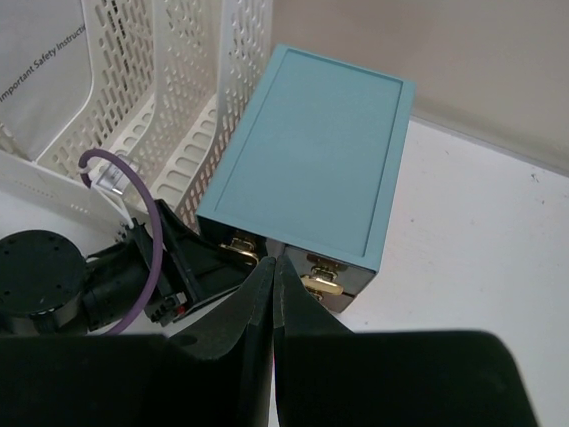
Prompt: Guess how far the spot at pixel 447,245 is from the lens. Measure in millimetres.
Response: About 504 mm

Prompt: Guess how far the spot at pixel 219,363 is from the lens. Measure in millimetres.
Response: About 43 mm

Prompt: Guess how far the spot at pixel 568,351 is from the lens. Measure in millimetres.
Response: About 452 mm

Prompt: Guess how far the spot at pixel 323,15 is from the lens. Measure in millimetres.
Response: About 533 mm

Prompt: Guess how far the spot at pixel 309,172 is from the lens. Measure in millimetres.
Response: About 370 mm

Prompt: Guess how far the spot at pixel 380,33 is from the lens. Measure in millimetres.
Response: About 524 mm

